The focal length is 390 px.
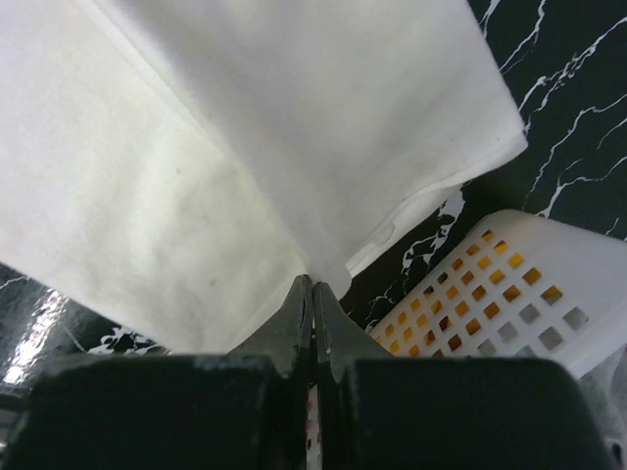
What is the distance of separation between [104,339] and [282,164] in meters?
0.140

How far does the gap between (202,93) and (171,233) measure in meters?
0.066

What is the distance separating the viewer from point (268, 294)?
0.673 ft

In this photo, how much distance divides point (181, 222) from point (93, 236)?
0.038 m

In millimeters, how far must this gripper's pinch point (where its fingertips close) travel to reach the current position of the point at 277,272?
54

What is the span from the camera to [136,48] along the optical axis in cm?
13.3

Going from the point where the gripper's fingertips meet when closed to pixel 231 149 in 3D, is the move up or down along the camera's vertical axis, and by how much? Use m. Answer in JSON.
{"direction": "up", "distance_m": 0.056}

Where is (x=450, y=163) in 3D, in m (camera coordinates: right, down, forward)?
(0.061, -0.035, 0.176)

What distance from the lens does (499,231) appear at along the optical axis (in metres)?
0.187

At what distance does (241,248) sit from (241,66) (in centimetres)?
8.3

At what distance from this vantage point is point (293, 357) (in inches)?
2.95

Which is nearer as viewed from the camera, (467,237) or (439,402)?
(439,402)

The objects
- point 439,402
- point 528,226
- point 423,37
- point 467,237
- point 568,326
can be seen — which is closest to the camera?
point 439,402

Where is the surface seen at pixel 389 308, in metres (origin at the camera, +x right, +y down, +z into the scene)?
(0.045, 0.043, 0.238)

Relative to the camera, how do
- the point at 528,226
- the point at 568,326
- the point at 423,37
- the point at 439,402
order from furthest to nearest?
the point at 528,226 → the point at 423,37 → the point at 568,326 → the point at 439,402

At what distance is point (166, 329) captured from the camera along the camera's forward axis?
202 millimetres

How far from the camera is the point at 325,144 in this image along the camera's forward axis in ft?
0.549

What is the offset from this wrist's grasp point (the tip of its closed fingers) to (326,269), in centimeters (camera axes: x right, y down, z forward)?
(0.7, -0.4, 4.7)

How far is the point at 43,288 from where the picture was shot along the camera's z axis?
0.184m

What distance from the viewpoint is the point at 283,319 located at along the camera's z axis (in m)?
0.100

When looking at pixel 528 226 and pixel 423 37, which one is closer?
pixel 423 37

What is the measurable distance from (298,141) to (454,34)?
76 mm

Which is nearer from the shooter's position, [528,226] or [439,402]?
[439,402]

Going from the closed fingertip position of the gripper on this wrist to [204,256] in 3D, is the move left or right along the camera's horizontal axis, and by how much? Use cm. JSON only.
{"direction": "left", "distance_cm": 5.3}

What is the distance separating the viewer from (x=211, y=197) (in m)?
0.170

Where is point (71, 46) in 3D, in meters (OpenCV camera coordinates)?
(-0.085, -0.067, 0.131)

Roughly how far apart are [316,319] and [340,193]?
0.089 metres
